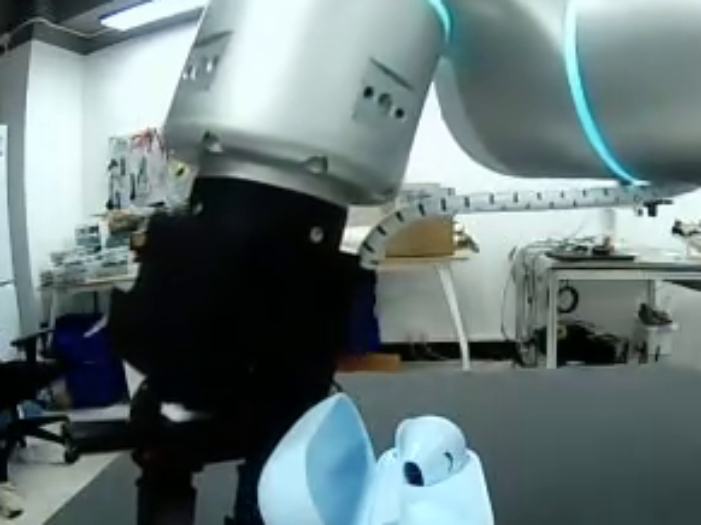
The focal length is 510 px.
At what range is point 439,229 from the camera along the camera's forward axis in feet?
7.853

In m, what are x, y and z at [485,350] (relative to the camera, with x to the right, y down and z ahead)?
(0.851, 0.552, 3.107)

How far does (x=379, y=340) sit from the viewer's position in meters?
3.173

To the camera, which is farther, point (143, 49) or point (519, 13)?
point (143, 49)

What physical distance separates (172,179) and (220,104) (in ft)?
11.575

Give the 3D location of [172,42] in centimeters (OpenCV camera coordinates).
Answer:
(-136.8, -166.4, 339.7)

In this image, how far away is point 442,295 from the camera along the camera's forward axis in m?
3.095

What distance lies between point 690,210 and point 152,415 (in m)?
3.113

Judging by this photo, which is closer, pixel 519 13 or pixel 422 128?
pixel 519 13

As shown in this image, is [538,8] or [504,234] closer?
[538,8]

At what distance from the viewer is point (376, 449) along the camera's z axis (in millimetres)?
442

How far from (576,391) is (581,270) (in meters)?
1.685

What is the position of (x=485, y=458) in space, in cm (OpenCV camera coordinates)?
(11.3, 16.8, 40.1)

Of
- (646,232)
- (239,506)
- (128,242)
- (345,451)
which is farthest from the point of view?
(128,242)

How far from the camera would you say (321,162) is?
15.8 centimetres

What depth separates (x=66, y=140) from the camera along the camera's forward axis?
344.5cm

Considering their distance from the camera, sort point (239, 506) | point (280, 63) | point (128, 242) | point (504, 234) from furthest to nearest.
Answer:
point (128, 242), point (504, 234), point (239, 506), point (280, 63)

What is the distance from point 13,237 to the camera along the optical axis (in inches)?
117.68

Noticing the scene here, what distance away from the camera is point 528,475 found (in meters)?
0.363

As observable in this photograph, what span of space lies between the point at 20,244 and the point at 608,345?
3797 millimetres

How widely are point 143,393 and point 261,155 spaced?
3.86 inches

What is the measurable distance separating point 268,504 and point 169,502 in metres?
0.112

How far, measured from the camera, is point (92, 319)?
3206mm
